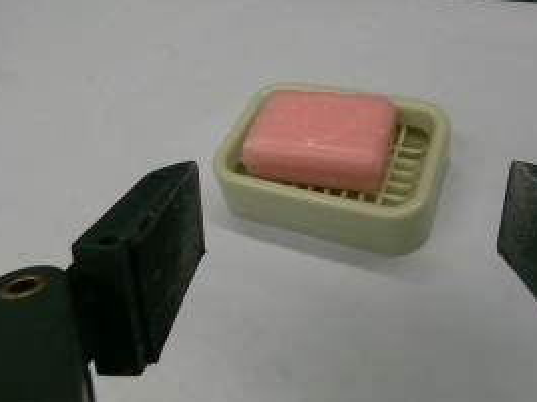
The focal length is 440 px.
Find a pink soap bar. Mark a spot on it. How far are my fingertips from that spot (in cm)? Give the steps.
Where the fingertips would meet: pixel (349, 198), depth ≈ 11.2 cm
Pink soap bar: pixel (320, 137), depth ≈ 22.7 cm
Ahead = object depth - fingertip depth = 22.7 - 11.2 = 11.5 cm
Right of the fingertips ≈ -0.6 cm
Down from the fingertips ≈ -2.5 cm
Total distance = √(ahead² + right² + down²) = √(11.5² + (-0.6)² + (-2.5)²) = 11.8 cm
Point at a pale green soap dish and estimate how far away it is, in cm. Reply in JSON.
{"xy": [379, 224], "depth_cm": 21.0}
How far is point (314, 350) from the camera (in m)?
0.202
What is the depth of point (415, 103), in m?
0.252
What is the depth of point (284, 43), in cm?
36.9
